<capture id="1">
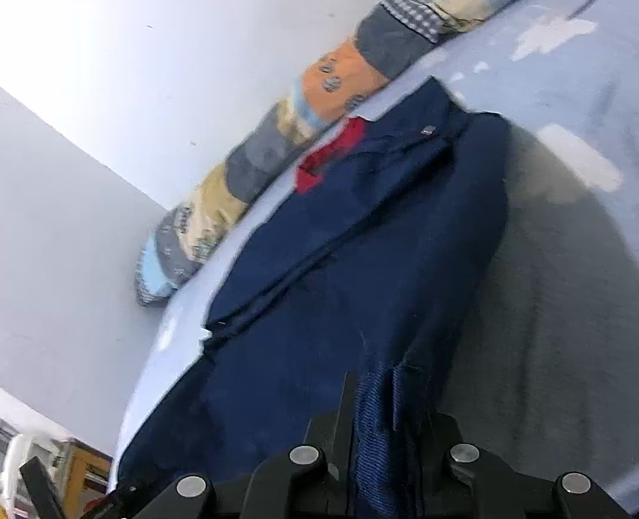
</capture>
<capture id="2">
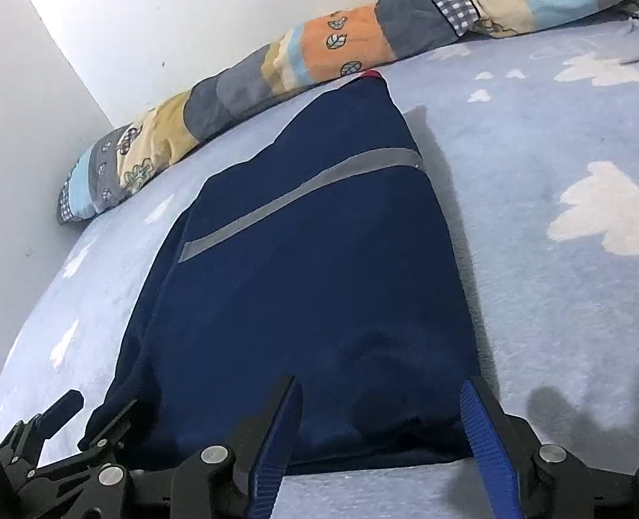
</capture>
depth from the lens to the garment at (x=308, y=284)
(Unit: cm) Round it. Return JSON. {"estimate_cm": 21}
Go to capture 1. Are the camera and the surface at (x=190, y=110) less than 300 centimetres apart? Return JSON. {"estimate": true}
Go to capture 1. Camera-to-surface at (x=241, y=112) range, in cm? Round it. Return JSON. {"estimate_cm": 130}
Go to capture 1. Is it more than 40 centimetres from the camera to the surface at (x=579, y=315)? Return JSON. {"estimate": false}
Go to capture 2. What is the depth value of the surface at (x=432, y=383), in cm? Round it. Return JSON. {"estimate_cm": 15}
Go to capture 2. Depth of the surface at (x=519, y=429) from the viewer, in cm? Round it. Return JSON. {"estimate_cm": 7}
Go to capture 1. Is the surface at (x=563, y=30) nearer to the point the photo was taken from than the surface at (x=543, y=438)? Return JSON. {"estimate": false}
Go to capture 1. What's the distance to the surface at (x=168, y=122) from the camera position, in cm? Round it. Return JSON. {"estimate_cm": 133}
